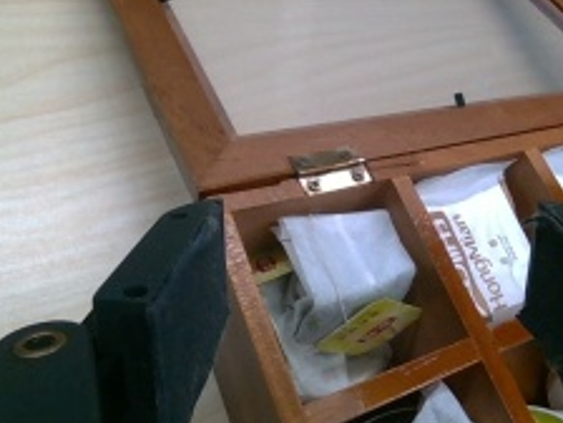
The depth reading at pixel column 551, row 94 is 0.23m.
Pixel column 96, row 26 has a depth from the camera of 0.24m.
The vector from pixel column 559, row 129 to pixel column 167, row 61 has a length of 0.15m.
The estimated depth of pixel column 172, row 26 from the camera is 0.20m.
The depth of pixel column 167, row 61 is 0.19m.
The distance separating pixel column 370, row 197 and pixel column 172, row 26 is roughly 0.10m.
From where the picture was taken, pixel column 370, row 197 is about 0.18m away.
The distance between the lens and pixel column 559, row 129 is 0.21m.
